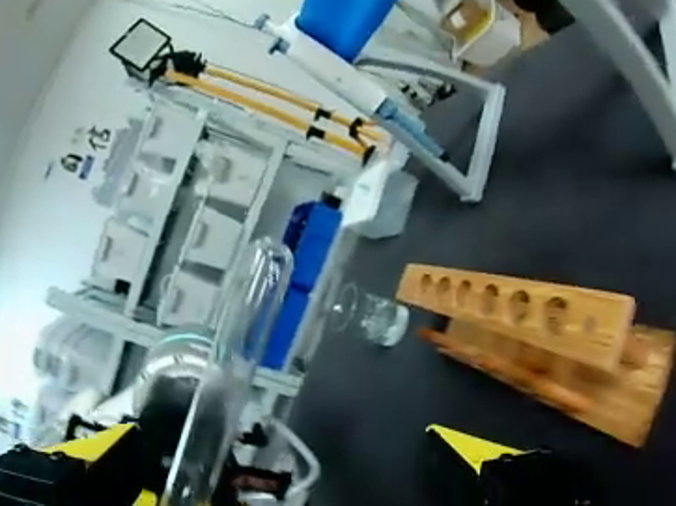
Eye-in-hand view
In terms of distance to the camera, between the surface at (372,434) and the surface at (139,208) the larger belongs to the surface at (139,208).
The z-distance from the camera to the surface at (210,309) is 1.79 m.
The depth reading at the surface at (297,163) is 2.40 m.
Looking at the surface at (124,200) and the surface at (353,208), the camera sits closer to the surface at (353,208).
